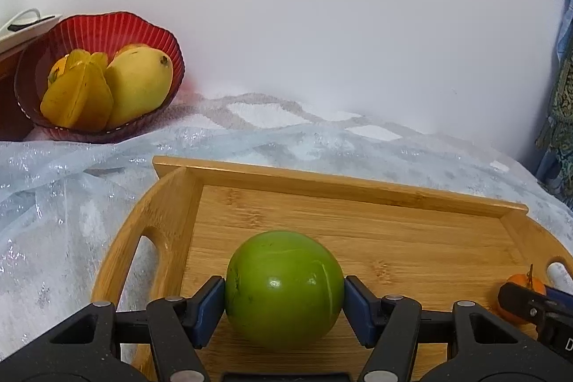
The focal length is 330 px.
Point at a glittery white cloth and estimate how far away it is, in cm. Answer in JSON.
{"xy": [45, 206], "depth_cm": 21.5}
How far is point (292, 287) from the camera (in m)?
0.123
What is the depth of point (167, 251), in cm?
19.1
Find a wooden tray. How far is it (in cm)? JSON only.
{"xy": [438, 248], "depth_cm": 24.8}
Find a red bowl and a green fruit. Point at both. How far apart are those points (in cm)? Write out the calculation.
Red bowl: at (94, 33), depth ≈ 35.7 cm
Green fruit: at (283, 280), depth ≈ 12.3 cm
Gap across the image ≈ 37.3 cm
Depth gap = 35.7 − 12.3 = 23.4 cm
Straight-line distance = √(gap across the image² + depth gap²) = √(37.3² + 23.4²) = 44.0 cm
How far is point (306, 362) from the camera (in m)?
0.161
